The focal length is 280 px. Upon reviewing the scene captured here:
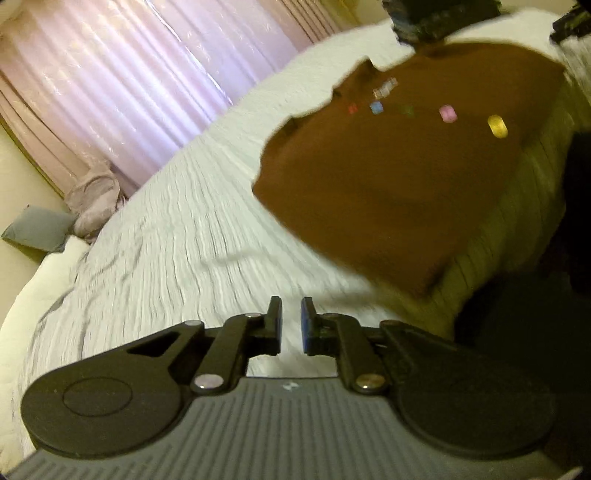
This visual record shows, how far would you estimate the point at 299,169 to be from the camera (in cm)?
35.3

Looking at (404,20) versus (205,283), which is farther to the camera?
(404,20)

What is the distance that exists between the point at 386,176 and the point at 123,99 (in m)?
2.107

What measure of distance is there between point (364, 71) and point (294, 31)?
6.100 ft

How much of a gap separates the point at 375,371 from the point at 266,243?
0.262 metres

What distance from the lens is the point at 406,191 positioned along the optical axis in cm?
23.2

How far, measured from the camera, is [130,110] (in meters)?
1.628

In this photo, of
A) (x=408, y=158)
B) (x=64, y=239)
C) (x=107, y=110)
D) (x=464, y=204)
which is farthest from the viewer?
(x=107, y=110)

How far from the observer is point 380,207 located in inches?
9.48

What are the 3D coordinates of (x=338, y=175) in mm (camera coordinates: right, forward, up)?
(54, 302, 69)

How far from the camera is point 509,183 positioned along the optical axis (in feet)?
0.602

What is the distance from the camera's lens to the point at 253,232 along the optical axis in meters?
0.351

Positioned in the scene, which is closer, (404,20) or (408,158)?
(408,158)

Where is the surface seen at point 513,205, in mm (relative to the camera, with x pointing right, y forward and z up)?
(208, 192, 29)

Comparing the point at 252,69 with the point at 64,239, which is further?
the point at 252,69

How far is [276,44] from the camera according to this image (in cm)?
180.4

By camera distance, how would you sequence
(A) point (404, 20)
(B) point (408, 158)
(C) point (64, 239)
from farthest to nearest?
(C) point (64, 239) → (A) point (404, 20) → (B) point (408, 158)

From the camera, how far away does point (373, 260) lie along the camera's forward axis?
21.4cm

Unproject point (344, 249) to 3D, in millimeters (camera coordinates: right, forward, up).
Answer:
(46, 238, -12)

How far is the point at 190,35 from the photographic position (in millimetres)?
1538

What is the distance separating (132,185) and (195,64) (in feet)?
3.439

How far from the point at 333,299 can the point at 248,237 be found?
167mm

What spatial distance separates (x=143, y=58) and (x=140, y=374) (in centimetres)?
224.1
